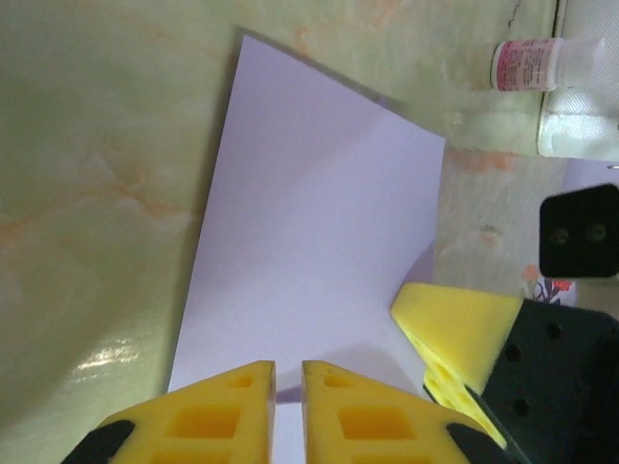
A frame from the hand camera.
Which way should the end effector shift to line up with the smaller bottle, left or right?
The smaller bottle lies to the gripper's right.
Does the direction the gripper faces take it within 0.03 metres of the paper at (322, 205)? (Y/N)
Y
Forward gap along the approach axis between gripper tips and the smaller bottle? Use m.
The forward offset of the smaller bottle from the gripper's fingertips along the tool axis is 0.173 metres.
